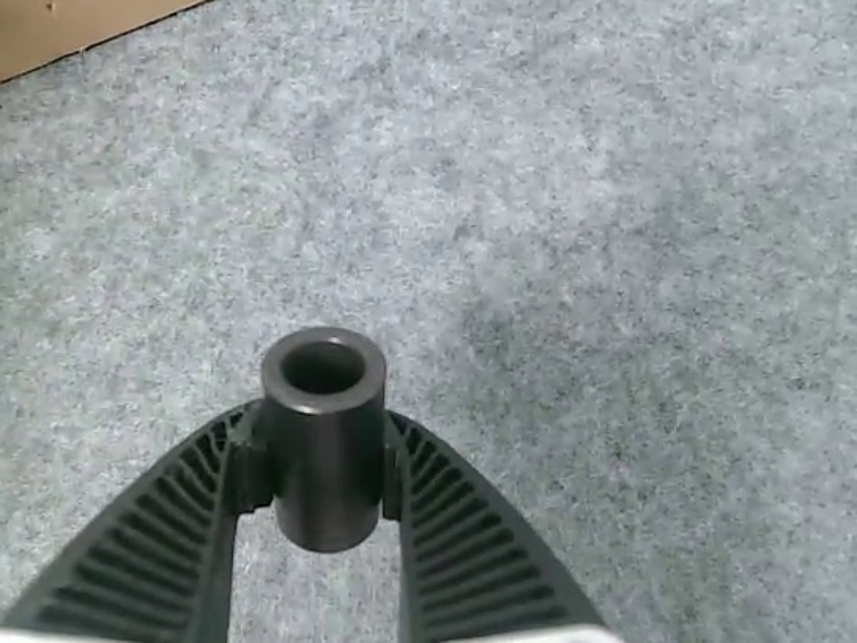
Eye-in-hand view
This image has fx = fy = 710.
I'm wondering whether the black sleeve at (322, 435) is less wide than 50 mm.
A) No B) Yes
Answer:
B)
